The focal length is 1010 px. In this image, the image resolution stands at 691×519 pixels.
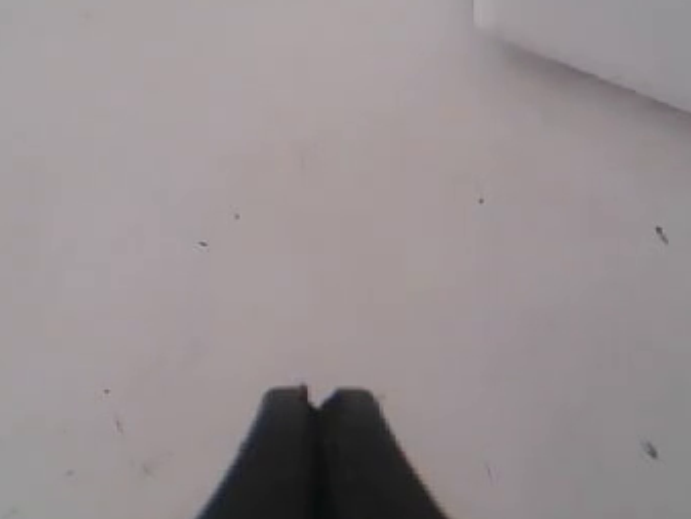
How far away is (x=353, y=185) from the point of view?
0.338m

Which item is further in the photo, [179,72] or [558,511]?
[179,72]

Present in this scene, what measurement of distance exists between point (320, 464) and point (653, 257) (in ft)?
0.752

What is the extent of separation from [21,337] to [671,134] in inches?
8.63

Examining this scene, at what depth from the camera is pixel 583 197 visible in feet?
1.067

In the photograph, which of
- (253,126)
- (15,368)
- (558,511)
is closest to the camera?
(558,511)

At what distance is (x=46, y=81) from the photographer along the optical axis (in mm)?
396

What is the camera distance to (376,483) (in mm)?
94

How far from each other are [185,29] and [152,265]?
5.38 inches

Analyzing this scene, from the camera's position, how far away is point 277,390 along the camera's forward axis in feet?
0.905

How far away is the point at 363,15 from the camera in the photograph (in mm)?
412

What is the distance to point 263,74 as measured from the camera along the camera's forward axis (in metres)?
0.387

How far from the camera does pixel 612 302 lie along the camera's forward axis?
295 mm

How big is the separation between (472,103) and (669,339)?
0.120 m

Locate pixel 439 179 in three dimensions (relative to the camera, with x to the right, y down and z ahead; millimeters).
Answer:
(31, -27, 337)

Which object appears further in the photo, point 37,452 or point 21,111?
point 21,111

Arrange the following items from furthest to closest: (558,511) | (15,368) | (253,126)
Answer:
(253,126) > (15,368) > (558,511)

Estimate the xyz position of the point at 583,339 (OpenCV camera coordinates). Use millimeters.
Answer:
(66, 22, 287)

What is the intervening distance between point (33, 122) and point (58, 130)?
13mm

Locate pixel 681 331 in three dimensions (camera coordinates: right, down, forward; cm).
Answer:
(9.2, 1.9, 28.6)

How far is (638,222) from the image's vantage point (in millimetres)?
316

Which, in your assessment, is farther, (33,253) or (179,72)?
(179,72)

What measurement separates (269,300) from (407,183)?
66 mm
